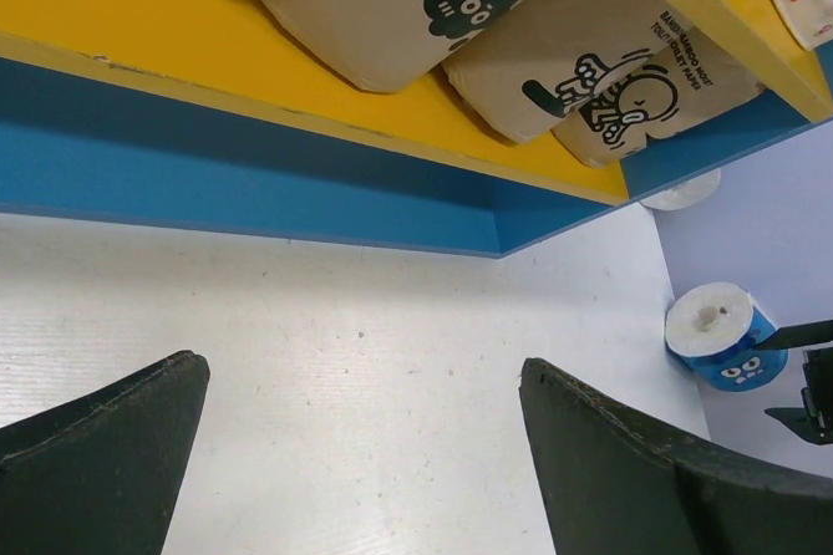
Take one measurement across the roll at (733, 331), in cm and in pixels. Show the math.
Real size: about 10.7 cm
Opposite edges: (695, 370), (758, 306)
Size in the image = sqrt((758 - 695)^2 + (370 - 306)^2) = 90 px
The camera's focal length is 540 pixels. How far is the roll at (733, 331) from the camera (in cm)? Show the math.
Distance from the camera = focal length * real size / size in the image = 540 * 10.7 / 90 = 64.2 cm
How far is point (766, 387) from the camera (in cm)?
71.9
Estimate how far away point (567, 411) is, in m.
0.112
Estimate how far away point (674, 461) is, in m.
0.078
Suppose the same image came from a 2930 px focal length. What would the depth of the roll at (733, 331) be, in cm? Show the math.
Distance from the camera = focal length * real size / size in the image = 2930 * 10.7 / 90 = 348.3 cm
